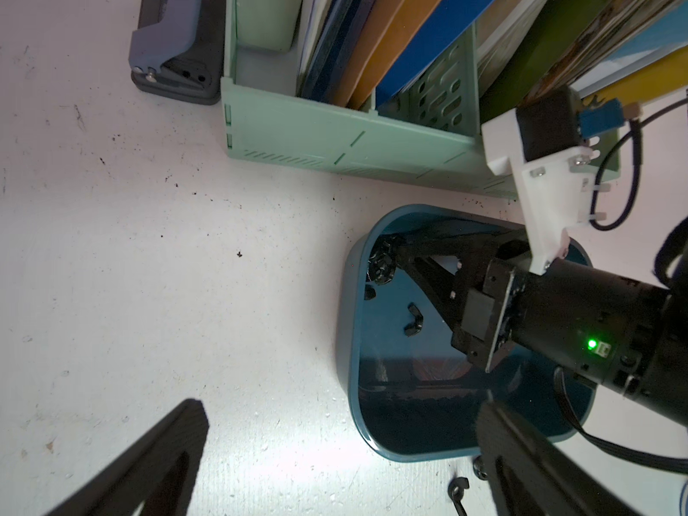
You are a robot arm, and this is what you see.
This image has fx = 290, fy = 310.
(1) Work out how far the mint-green file holder at (x=306, y=139) is from the camera's viewpoint. Measure in centimeters. Round it. Digits only.
Solution: 19
(2) What is the Euclidean distance between the spot at pixel (x=23, y=272) and the mint-green file holder at (x=306, y=139)? Measure in centimeters. Round it. Digits only.
Solution: 19
(3) What distance separates the spot at pixel (x=673, y=338) from the spot at pixel (x=567, y=121)? Measure in centimeters. Round it. Digits only.
Solution: 11
(4) Tell me the distance from the viewpoint to the spot at pixel (x=276, y=148). Measure in centimeters. Round it. Digits only.
Solution: 20
(5) How much distance separates the camera from the spot at pixel (x=16, y=365)? Measure in centimeters. Round it. Digits only.
Solution: 17
(6) The spot at pixel (x=315, y=150) is how far from the camera? Measure in centimeters. Round it. Digits only.
Solution: 21
(7) checking depth order, the spot at pixel (x=673, y=338) or the spot at pixel (x=23, y=272) nearer the camera?
Solution: spot at pixel (x=673, y=338)
